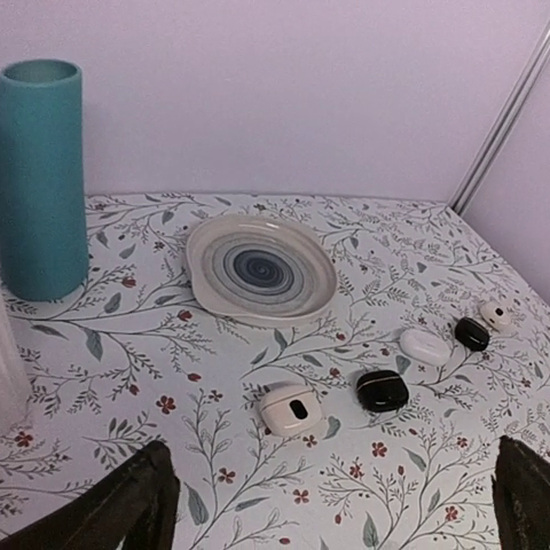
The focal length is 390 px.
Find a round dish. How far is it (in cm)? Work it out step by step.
Location: (262, 272)
Opposite edges: (188, 261), (336, 282)
Size in the image = √((336 − 188)² + (282 − 261)²) = 149 px
True size ≈ 17.9 cm
Depth = focal length × true size ÷ size in the image = 390 × 17.9 ÷ 149 = 46.9 cm
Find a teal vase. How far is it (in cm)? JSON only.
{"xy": [36, 132], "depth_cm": 21.3}
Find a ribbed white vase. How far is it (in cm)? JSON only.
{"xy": [0, 384], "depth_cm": 19.2}
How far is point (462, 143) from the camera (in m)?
0.787
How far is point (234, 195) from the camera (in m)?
0.583
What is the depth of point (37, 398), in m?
0.244
